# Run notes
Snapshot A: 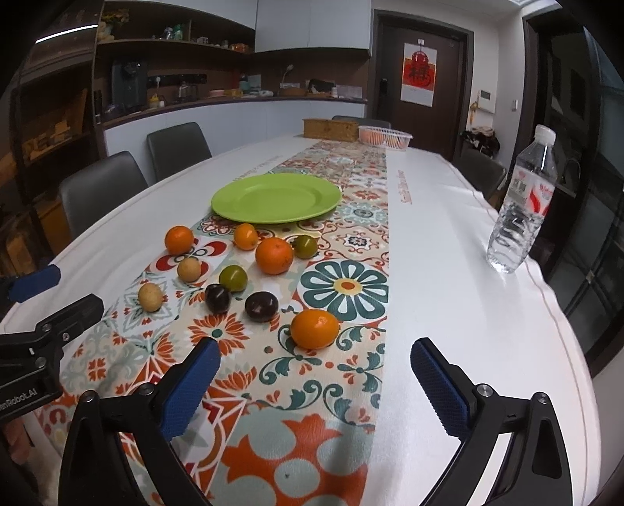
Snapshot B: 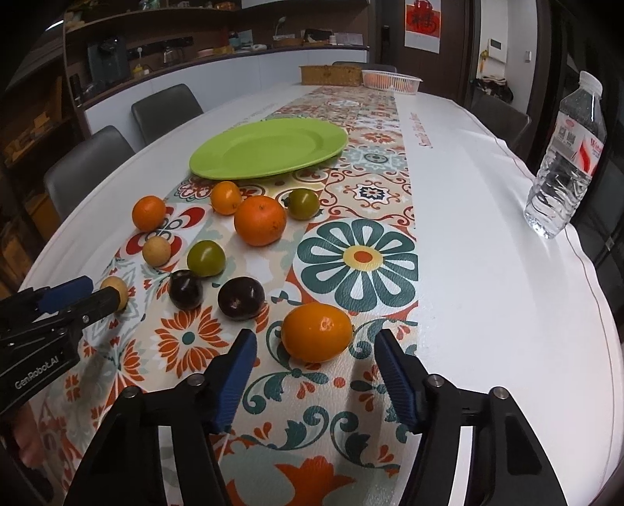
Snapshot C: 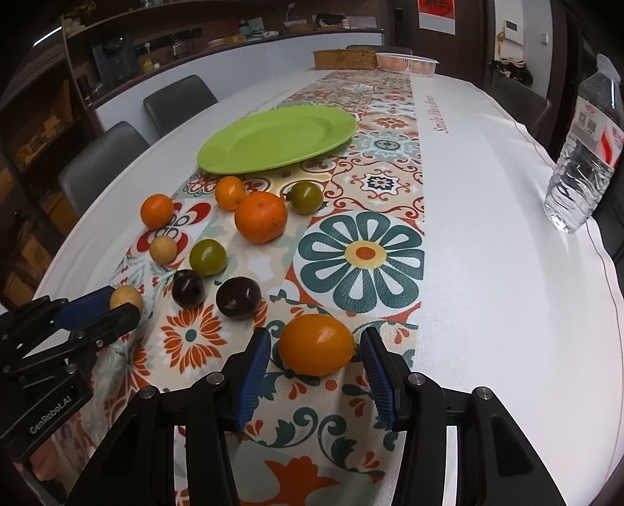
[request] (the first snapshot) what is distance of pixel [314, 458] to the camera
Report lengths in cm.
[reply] It's 11.6 cm away.
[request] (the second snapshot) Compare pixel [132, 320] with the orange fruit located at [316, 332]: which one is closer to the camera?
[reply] The orange fruit located at [316, 332] is nearer.
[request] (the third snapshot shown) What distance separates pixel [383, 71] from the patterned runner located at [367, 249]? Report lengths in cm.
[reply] Somewhere around 92.4 cm.
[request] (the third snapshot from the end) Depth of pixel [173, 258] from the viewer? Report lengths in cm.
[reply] I'd estimate 26.9 cm.
